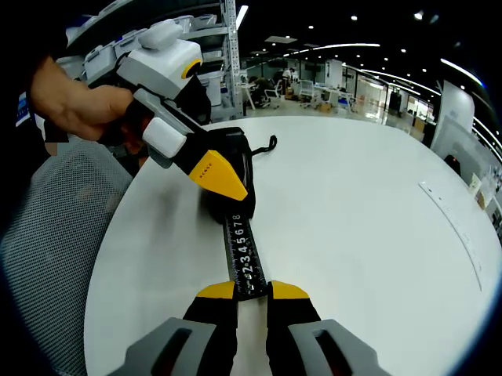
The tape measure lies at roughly 4.6in from the camera.
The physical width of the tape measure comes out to 0.9in.
